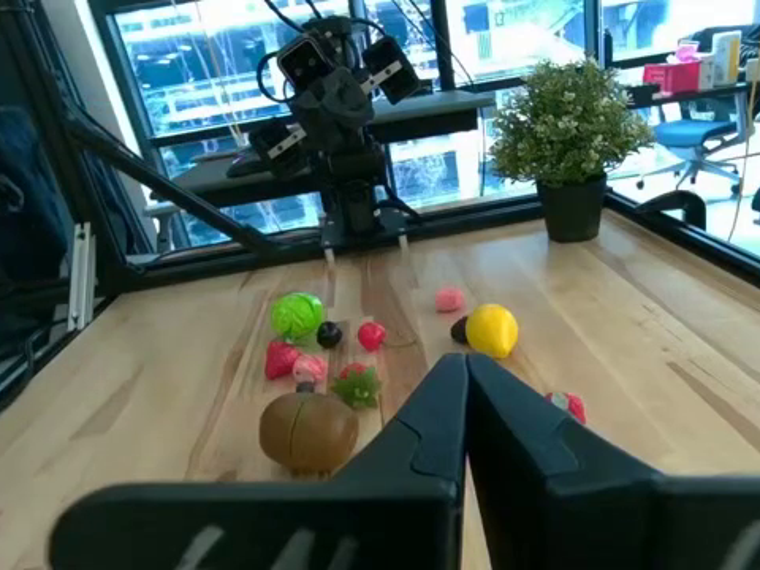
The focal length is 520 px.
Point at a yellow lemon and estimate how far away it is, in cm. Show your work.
Location: (493, 326)
Endpoints: (466, 330), (516, 330)
Size in pixels = 516 - 466 = 50 px
True size ≈ 4.2 cm
Depth = focal length * true size / size in pixels = 520 * 4.2 / 50 = 43.7 cm
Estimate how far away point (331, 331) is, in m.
0.491
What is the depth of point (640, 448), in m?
0.325
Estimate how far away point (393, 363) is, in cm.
44.9
